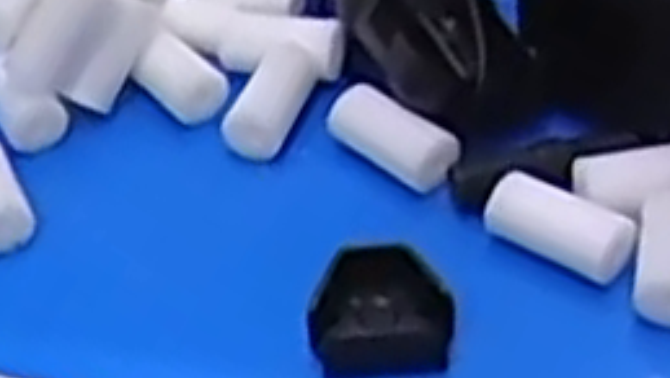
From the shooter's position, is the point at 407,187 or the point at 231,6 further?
the point at 231,6

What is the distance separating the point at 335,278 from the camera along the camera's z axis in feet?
1.509

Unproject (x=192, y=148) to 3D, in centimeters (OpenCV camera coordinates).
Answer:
(-4.7, -1.3, 52.8)

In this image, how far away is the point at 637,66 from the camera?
493 millimetres

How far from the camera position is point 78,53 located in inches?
20.57

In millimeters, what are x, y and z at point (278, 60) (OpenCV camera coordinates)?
(-19, -43, 540)

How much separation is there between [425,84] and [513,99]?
47mm

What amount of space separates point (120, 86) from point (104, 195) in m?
0.038

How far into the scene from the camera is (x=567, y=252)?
468 millimetres

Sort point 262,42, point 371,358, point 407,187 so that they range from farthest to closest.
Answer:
1. point 262,42
2. point 407,187
3. point 371,358

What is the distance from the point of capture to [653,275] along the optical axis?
1.479ft

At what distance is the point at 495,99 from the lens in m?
0.545

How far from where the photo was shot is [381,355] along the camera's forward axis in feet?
1.448

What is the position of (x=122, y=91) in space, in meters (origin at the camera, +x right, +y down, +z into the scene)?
(-0.071, -0.032, 0.538)

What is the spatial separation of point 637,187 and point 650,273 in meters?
0.031

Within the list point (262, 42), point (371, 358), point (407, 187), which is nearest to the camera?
point (371, 358)

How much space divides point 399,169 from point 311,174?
3.1cm

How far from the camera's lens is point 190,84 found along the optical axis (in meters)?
0.538

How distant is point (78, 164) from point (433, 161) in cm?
11.8

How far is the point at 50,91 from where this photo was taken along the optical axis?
52.6cm

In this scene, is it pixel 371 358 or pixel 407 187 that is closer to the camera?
pixel 371 358

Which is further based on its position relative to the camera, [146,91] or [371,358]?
[146,91]

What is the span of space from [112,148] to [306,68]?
70mm
